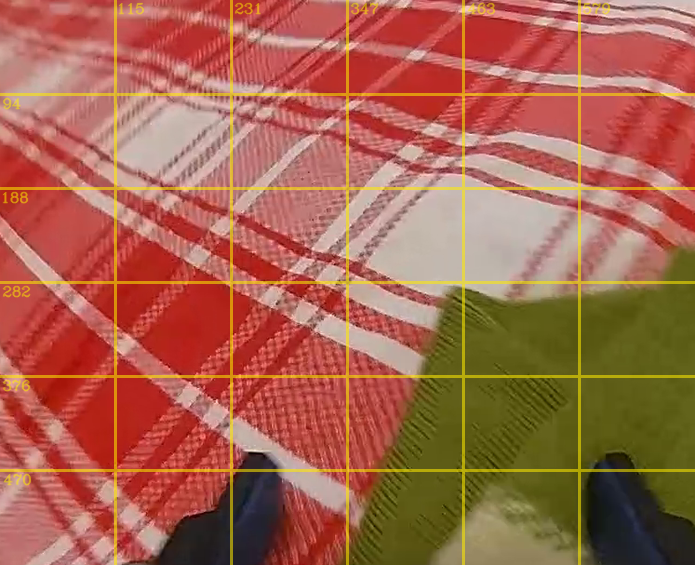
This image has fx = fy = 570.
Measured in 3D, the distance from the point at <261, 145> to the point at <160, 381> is 10.1 centimetres.
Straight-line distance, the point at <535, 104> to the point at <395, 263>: 8.0 centimetres.
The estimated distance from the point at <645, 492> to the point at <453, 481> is 4.1 centimetres.
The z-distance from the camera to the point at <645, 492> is 8.6 centimetres.
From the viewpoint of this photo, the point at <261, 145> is 22.3 centimetres away.
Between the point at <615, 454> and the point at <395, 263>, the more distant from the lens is the point at <395, 263>.
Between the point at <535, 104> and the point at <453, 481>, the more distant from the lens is the point at <535, 104>.
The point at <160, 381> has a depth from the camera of 17.4 centimetres.
